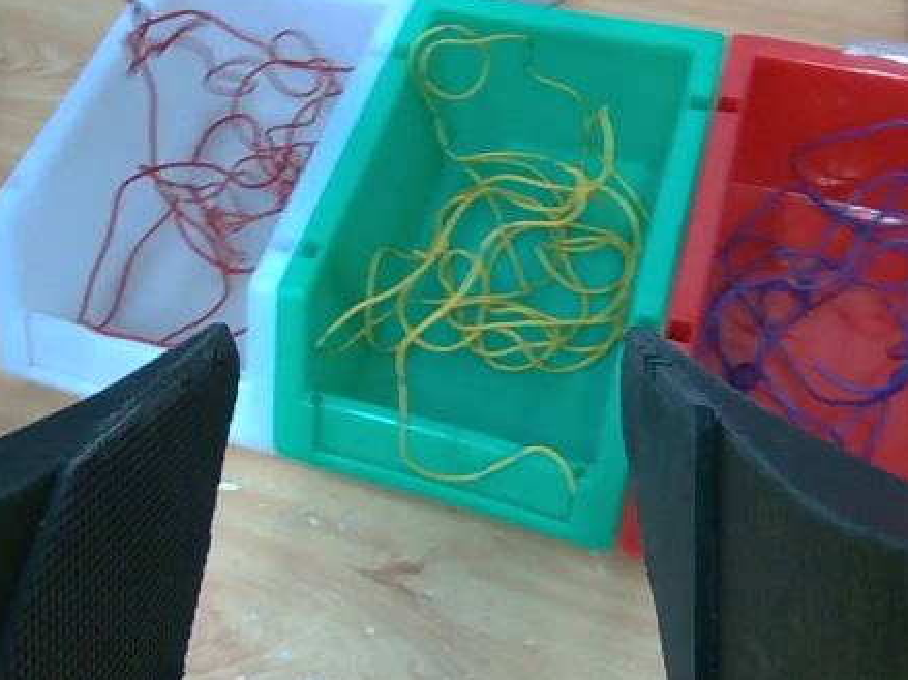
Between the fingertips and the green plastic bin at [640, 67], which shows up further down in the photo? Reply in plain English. In the photo, the fingertips appear further down.
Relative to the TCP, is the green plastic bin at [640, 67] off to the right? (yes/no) Yes.
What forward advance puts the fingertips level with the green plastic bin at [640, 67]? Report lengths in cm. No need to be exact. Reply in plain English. The green plastic bin at [640, 67] lies ahead of the gripper tips, along the gripper axis, by 18cm.
